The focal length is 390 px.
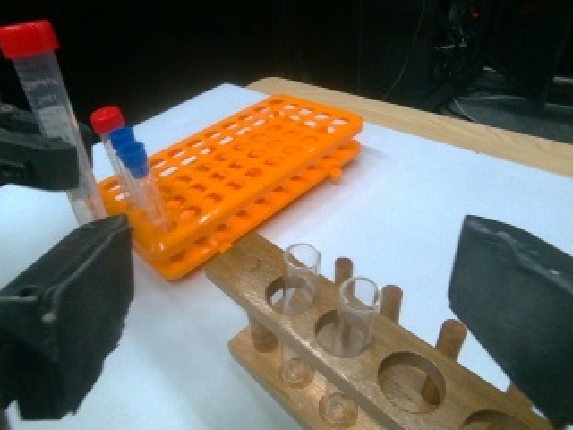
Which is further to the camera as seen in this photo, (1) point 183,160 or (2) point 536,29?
(2) point 536,29

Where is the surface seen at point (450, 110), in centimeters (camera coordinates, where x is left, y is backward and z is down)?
(-73.0, -181.3, -47.1)

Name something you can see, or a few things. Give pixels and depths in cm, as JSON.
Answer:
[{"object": "wooden rack", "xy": [357, 377], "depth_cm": 14.5}]

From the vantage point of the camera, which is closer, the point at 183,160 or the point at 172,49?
the point at 183,160

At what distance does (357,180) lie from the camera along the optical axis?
388 millimetres

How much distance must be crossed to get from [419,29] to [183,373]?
4.878ft

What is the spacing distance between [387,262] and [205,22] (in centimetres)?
128.0

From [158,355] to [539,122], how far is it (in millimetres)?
1855

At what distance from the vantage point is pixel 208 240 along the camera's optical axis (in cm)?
30.0

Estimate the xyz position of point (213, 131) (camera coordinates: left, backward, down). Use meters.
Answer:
(0.075, -0.396, -0.086)

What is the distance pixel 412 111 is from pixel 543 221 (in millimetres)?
252

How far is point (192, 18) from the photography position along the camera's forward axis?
1.259m

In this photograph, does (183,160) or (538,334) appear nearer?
(538,334)

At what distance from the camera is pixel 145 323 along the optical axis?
273mm

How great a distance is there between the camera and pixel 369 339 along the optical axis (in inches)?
5.90

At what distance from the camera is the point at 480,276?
0.084 metres

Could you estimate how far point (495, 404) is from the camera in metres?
0.135

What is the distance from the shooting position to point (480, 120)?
1724mm
